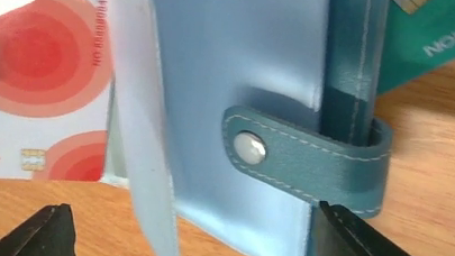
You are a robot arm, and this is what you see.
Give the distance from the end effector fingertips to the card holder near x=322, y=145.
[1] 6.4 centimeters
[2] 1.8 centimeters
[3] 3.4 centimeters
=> 3
